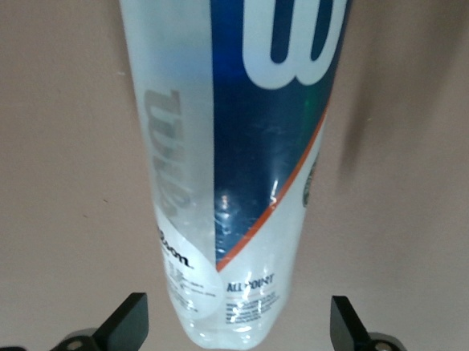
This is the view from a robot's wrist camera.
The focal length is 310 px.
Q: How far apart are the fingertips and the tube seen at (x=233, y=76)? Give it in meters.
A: 0.124 meters.
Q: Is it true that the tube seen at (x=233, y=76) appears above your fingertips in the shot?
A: Yes.
